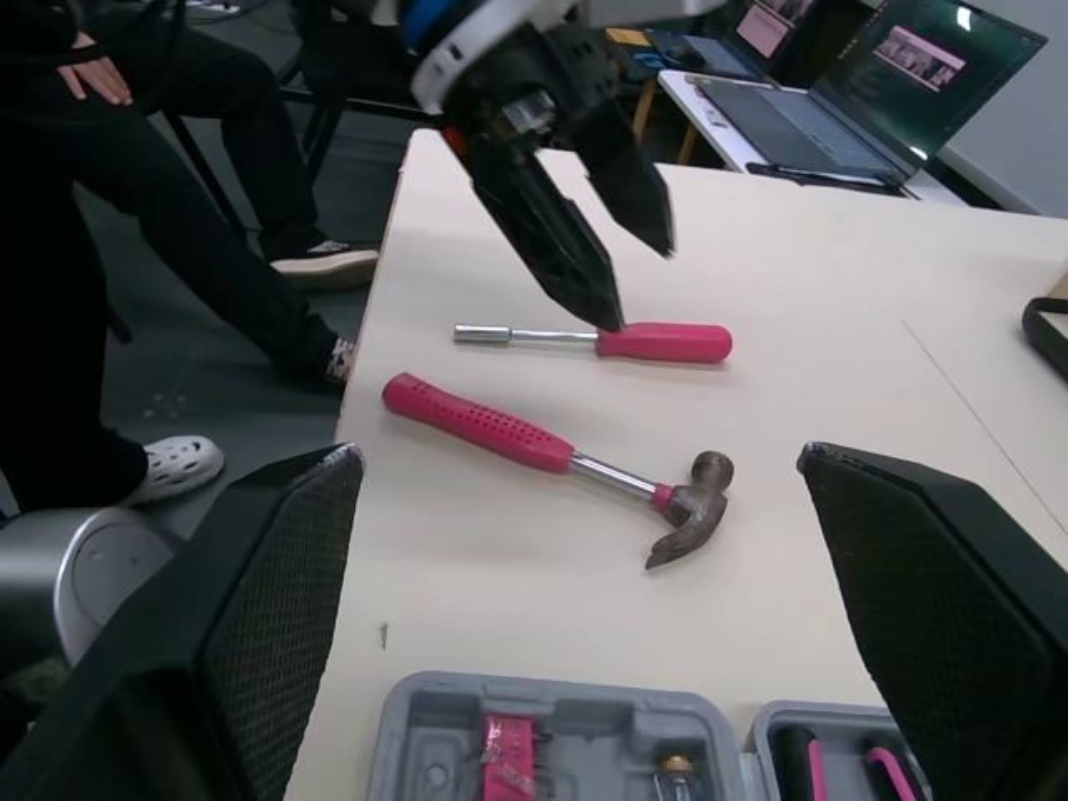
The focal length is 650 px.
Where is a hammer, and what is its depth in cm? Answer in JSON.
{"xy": [695, 508], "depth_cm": 30.1}
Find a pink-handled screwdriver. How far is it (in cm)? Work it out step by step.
Pixel: (643, 341)
Edges: (454, 334), (731, 345)
Size in pixels = sqrt((731 - 454)^2 + (345 - 334)^2) = 277 px
True size ≈ 17.0 cm
Distance = focal length * true size / size in pixels = 650 * 17.0 / 277 = 39.9 cm
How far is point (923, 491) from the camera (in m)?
0.074
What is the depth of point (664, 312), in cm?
44.6
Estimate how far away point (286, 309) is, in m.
1.114
